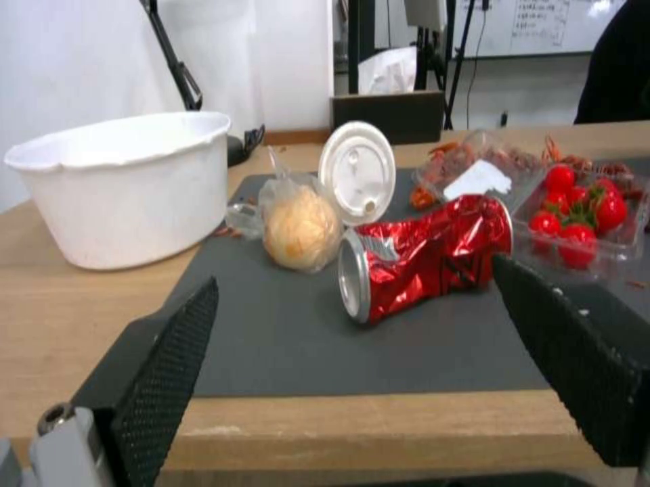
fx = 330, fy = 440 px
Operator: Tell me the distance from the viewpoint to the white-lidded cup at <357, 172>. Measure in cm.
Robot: 36.4
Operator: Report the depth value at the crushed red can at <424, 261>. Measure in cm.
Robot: 26.0
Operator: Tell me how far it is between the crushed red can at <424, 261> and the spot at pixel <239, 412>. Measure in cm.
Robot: 15.7
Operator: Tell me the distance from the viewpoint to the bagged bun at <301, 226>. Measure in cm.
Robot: 31.4
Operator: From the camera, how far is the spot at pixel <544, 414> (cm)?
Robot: 19.0
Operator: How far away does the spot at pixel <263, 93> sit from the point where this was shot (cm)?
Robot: 71.7
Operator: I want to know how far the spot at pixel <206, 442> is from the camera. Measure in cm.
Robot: 19.3
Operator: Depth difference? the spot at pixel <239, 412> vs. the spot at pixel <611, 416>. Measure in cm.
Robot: 13.2
